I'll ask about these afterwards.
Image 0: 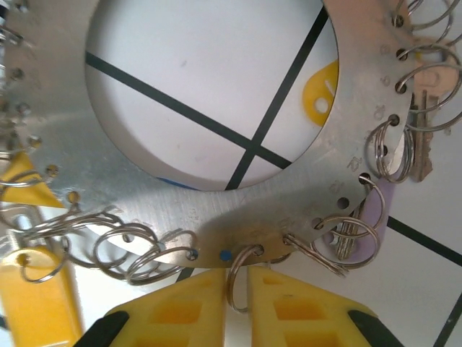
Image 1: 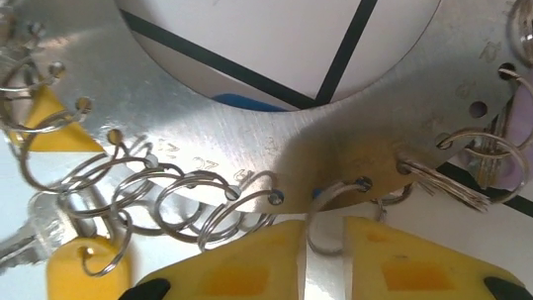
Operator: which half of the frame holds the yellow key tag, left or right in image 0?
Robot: right
